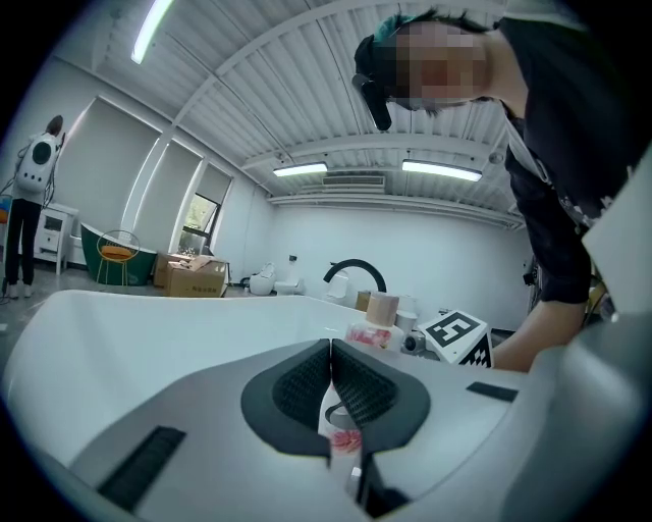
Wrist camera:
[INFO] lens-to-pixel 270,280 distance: 3.55 m
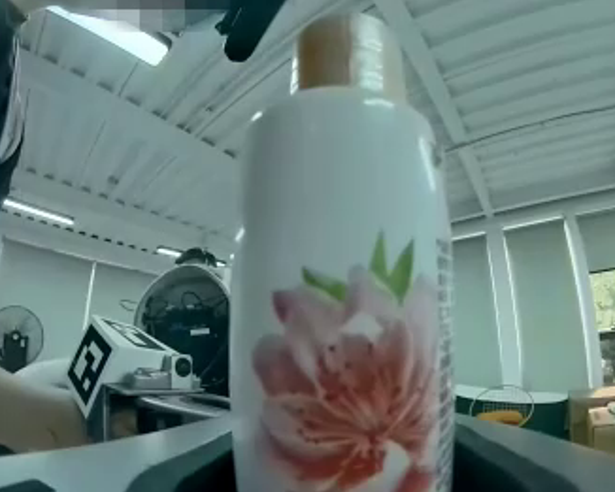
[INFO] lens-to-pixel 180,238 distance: 4.21 m
